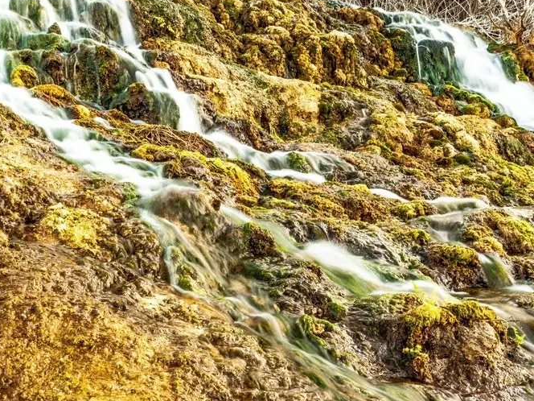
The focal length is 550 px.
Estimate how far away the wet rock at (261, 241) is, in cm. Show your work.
Edges: (243, 225), (280, 255)
Physical size: about 31.7 cm
Apparent size = sqrt((280 - 243)^2 + (255 - 225)^2) = 48 px
Depth = focal length * physical size / apparent size = 550 * 31.7 / 48 = 363.2 cm
